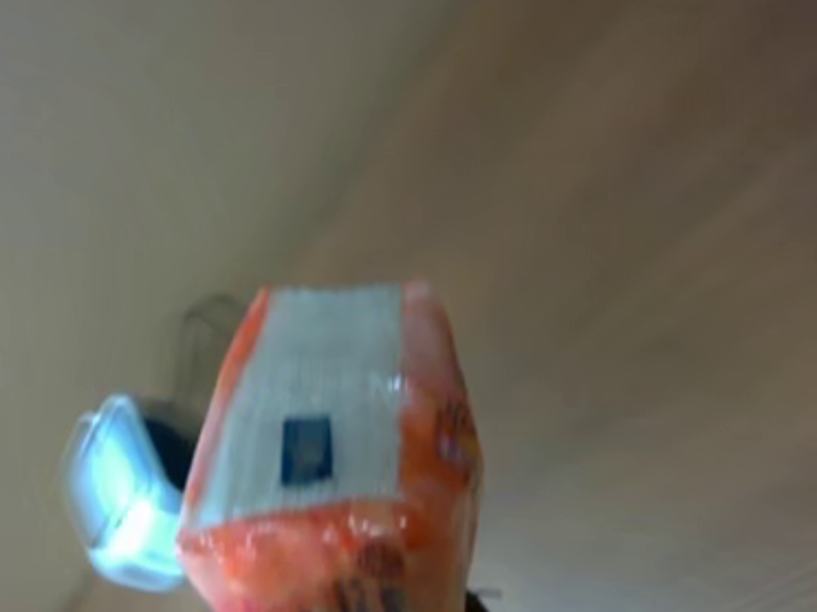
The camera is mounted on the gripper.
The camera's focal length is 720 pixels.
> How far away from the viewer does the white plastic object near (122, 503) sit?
About 52.6 cm.
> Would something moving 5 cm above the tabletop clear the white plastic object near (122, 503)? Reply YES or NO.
NO.
